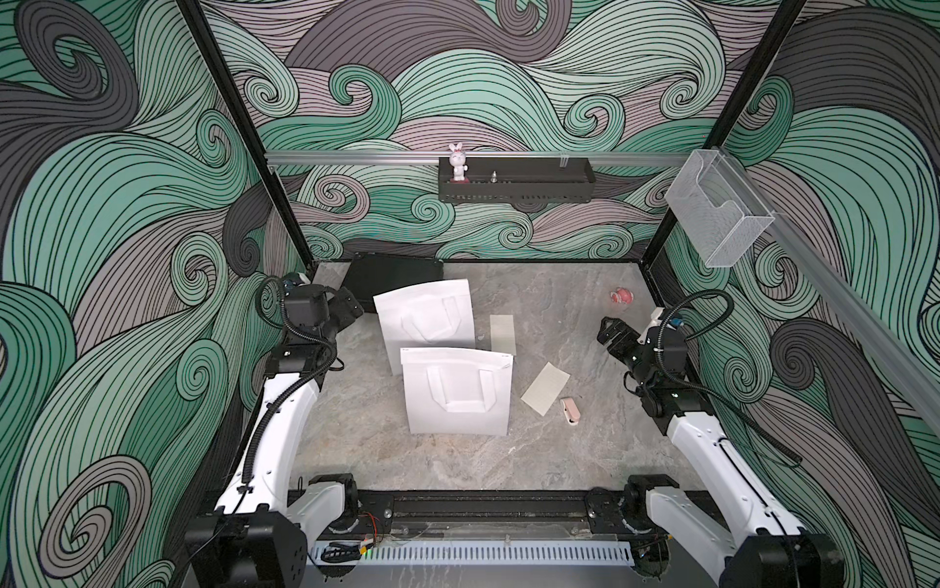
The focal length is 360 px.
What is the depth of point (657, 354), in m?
0.60
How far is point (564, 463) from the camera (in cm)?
82.1
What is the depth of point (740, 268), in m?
0.87
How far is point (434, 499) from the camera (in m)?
0.78
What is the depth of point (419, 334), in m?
0.86
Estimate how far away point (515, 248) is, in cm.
124.2
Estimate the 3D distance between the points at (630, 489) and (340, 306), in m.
0.66
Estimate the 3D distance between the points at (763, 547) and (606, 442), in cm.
47.3
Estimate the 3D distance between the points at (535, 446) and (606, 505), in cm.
18.2
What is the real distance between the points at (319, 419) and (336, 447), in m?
0.09
